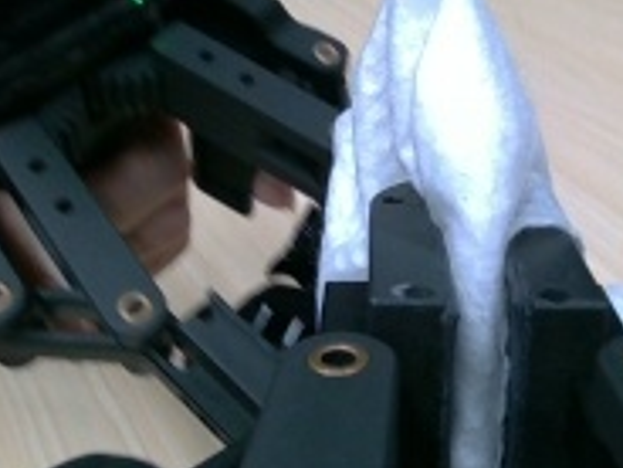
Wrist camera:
Operator: How far back from the lens is the white wipe @ (x=452, y=154)? I need it in centimetres. Number only.
Robot: 9.0
Operator: what depth is the spot at pixel (x=235, y=262) at
I need it in centimetres. Number only.
Robot: 34.0
Operator: Is the spot at pixel (x=248, y=178) farther from the camera than the spot at pixel (x=607, y=100)? True or false?
Robot: false
Operator: Is the distance from the camera to the spot at pixel (x=506, y=242) greater than the distance to the spot at pixel (x=93, y=18)? True or false?
Robot: false
Operator: At what distance from the camera does the spot at pixel (x=516, y=289) appear? I need it in centimetres. Number only.
Robot: 7.8
Operator: Give me the depth of the spot at pixel (x=201, y=72). I need it in centimetres. Number only.
Robot: 15.2
